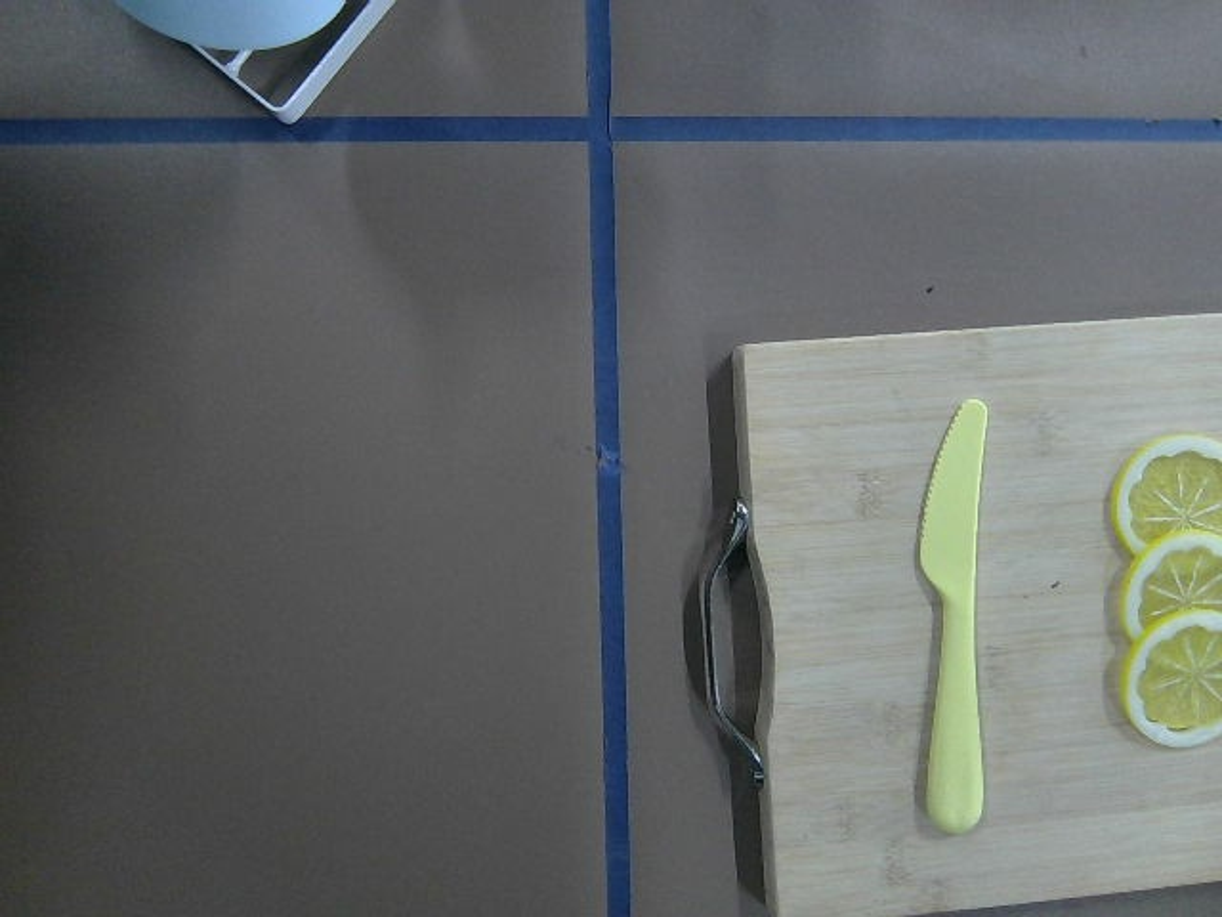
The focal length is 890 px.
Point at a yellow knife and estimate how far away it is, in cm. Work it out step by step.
Pixel: (951, 612)
Opposite edges: (950, 833), (954, 415)
Size in pixels = √((954 - 950)² + (833 - 415)²) = 418 px
Actual size ≈ 17.1 cm
Distance = focal length × actual size / size in pixels = 890 × 17.1 / 418 = 36.4 cm
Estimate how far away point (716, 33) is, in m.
0.364
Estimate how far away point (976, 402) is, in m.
0.361
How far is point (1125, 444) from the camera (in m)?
0.366
